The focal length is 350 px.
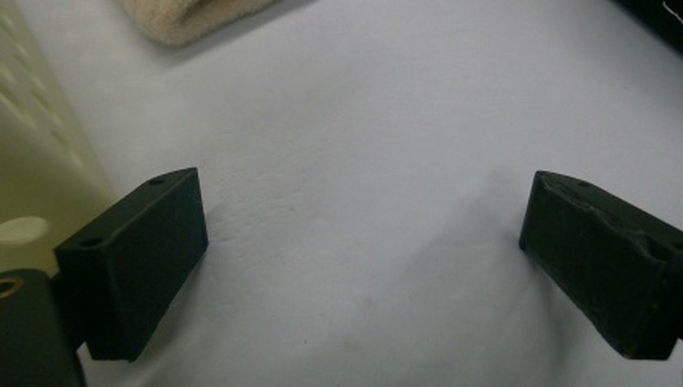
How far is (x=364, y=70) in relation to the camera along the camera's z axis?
12.7 cm

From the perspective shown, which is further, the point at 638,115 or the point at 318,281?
the point at 638,115

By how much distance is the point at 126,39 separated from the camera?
13.2 cm

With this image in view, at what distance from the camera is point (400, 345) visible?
0.089 metres

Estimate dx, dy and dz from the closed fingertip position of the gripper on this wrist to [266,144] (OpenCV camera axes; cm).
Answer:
(-3.4, -1.8, 0.2)

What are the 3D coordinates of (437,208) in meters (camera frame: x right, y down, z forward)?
(0.029, 0.004, 0.105)

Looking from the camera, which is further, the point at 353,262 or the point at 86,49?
the point at 86,49

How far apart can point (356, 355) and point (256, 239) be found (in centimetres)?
4.1

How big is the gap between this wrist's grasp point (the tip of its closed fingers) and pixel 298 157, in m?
0.027

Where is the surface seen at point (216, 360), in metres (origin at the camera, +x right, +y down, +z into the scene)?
(-0.031, 0.041, 0.087)

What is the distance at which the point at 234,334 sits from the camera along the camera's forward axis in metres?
0.089

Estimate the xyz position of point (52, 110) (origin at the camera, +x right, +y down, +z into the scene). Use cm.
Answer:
(-7.9, -2.3, 9.4)

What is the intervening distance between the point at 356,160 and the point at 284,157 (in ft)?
0.076

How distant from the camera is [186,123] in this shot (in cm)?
11.6

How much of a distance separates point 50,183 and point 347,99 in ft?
0.281

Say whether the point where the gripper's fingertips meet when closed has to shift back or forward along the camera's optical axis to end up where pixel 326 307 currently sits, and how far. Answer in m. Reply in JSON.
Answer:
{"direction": "back", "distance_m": 0.019}

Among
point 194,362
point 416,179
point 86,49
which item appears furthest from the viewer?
point 86,49

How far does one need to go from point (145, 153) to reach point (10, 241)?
1.75 inches

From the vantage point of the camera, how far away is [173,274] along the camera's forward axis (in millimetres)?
76

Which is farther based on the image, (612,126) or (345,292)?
(612,126)

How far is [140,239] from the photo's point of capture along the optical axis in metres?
0.066

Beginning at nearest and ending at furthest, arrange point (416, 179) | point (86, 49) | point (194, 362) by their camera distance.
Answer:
point (194, 362) < point (416, 179) < point (86, 49)

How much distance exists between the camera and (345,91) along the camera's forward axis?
4.85 inches

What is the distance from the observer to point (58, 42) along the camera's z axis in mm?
131

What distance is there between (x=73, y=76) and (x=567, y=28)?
0.189 m

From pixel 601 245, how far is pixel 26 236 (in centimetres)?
12.0

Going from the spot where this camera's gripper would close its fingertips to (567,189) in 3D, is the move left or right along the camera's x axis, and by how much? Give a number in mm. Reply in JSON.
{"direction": "right", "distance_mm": 39}
